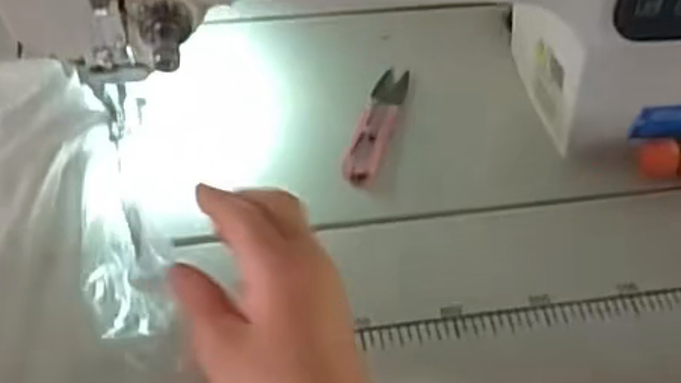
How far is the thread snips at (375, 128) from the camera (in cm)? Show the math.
Edge pixels: (403, 71), (356, 186)
Actual span ≈ 7.9 cm
Span in the image = √((403 - 356)² + (186 - 71)²) = 124 px
Focal length ≈ 850 px
Distance = focal length × actual span / span in the image = 850 × 7.9 / 124 = 54.2 cm
